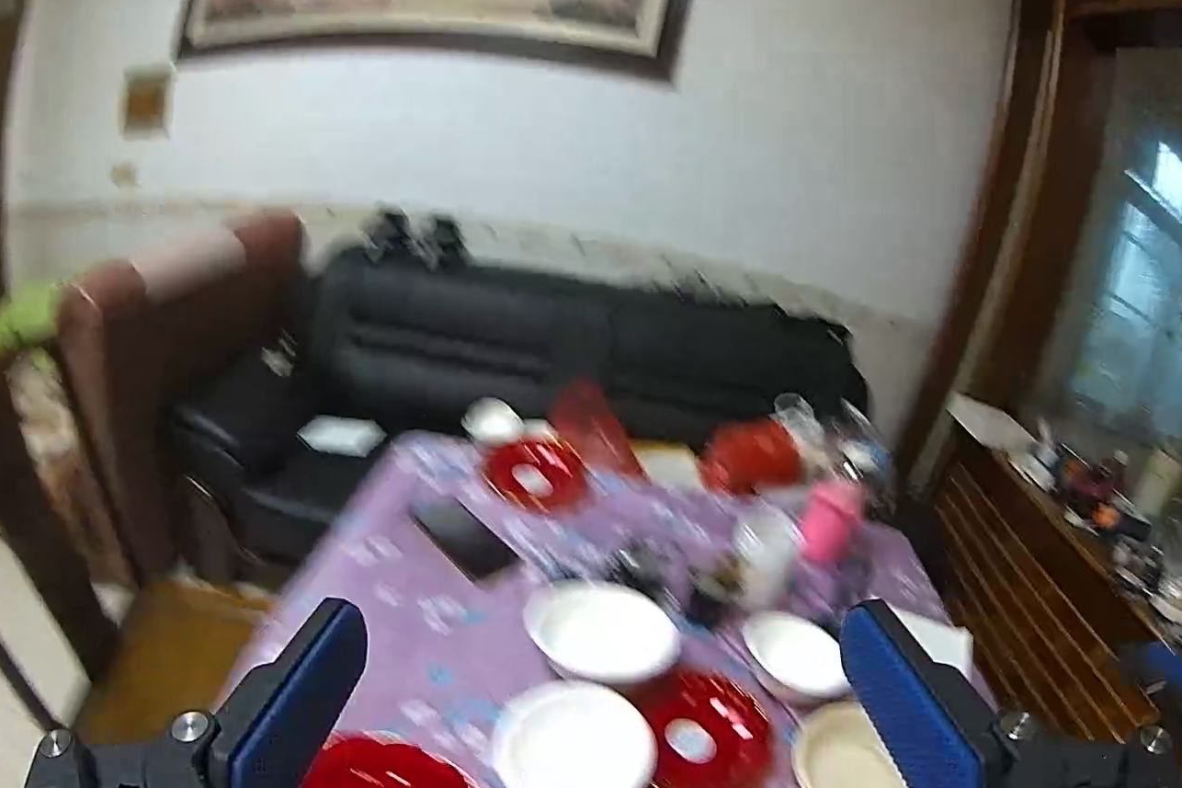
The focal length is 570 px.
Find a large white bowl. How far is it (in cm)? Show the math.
Position in the image: (597, 632)
Edge pixels: (524, 619), (680, 647)
Span in the image = √((680 − 524)² + (647 − 619)²) = 158 px
Actual span ≈ 16.2 cm
Depth = focal length × actual span / span in the image = 570 × 16.2 / 158 = 58.4 cm
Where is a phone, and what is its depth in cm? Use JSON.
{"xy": [449, 524], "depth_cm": 72.3}
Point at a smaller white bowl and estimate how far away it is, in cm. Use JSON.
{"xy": [797, 661], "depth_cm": 61.1}
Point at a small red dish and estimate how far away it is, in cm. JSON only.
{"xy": [715, 736], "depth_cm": 51.5}
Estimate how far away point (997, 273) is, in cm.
146.7
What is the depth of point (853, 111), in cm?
154.9
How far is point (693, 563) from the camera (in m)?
0.766
